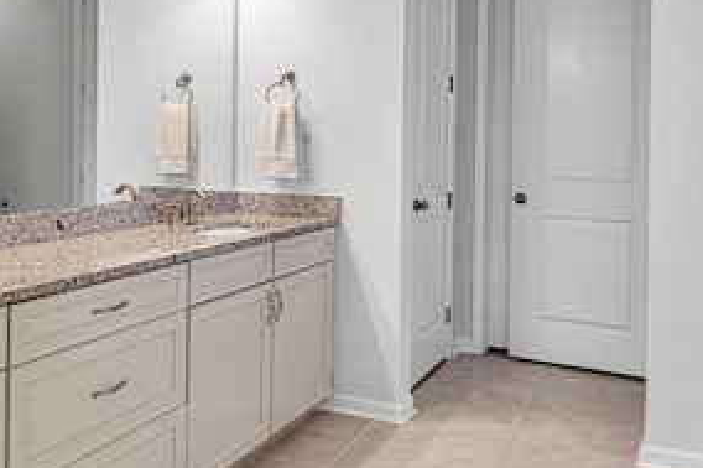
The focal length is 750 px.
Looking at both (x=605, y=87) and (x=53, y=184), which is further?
(x=605, y=87)

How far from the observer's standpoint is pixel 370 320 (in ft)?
10.6

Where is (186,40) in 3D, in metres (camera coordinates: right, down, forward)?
(-0.69, -0.82, 3.11)

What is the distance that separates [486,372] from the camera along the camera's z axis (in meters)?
3.81

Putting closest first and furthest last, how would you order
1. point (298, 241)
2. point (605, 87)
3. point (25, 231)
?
point (25, 231), point (298, 241), point (605, 87)

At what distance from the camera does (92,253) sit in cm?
229

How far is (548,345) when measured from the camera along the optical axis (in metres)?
3.89

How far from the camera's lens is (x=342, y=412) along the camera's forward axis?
332 centimetres

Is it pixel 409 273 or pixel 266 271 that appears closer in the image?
pixel 266 271

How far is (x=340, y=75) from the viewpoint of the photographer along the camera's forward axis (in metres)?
3.15

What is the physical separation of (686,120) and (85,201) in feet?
7.17

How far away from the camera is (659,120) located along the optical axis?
267 cm

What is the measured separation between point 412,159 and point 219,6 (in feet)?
3.57

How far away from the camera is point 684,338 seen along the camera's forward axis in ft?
8.96

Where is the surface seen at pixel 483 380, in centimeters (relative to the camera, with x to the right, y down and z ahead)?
(65, 70, 370)

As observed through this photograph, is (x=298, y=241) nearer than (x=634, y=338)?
Yes

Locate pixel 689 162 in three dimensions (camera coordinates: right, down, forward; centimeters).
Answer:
(122, -26, 265)

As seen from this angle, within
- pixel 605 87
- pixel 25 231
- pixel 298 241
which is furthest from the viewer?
pixel 605 87

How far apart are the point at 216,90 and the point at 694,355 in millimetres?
2184

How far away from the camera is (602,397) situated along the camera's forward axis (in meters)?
3.47

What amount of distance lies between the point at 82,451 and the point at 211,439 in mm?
584

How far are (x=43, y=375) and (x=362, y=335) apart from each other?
5.38ft

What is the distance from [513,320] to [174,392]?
218 centimetres
